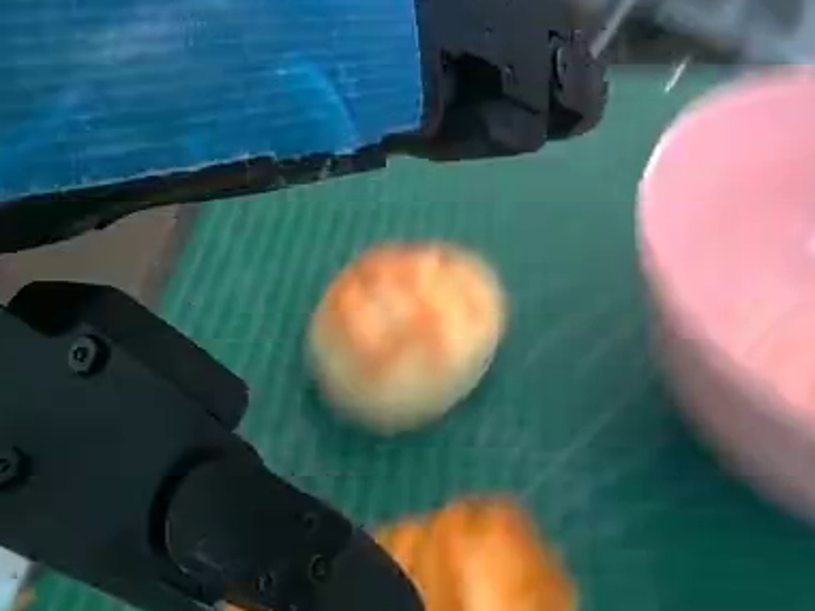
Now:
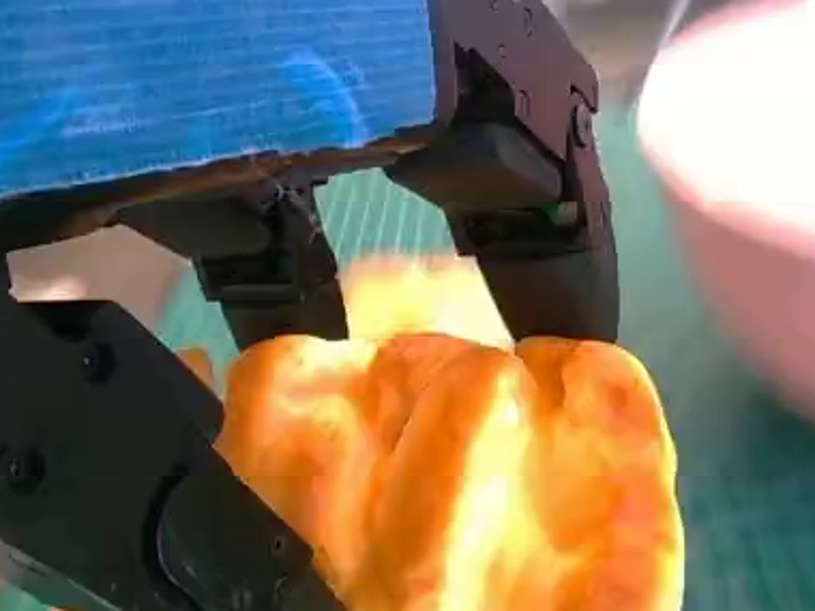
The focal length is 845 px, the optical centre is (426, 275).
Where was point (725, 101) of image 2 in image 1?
[713, 169]
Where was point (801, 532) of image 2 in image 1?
[690, 529]
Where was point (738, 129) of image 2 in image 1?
[718, 191]
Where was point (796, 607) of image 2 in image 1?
[674, 587]
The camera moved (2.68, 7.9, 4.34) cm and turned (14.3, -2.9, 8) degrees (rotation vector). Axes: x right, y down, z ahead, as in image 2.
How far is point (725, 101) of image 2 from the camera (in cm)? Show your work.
Match in image 1: (713, 169)
Lens distortion: small
Without the rotation = (713, 169) rotated by (-14.3, 2.9, -8) degrees = (757, 338)
Disparity in y = 338 - 101 = 237 px
Pixels from centre = 338 - 275 = 63 px
Depth = (focal length × move down - pixels from centre × move ahead) / disparity = (845 × 7.9 - 63 × 4.34) / 237 = (6675.5 - 273.42) / 237 = 6402.08 / 237 = 27.0 cm
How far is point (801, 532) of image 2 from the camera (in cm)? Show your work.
Match in image 1: (690, 529)
Lens distortion: small
Without the rotation = (690, 529) rotated by (-14.3, 2.9, -8) degrees = (824, 740)
Disparity in y = 740 - 532 = 208 px
Pixels from centre = 740 - 275 = 465 px
Depth = (focal length × move down - pixels from centre × move ahead) / disparity = (845 × 7.9 - 465 × 4.34) / 208 = (6675.5 - 2018.1) / 208 = 4657.4 / 208 = 22.4 cm
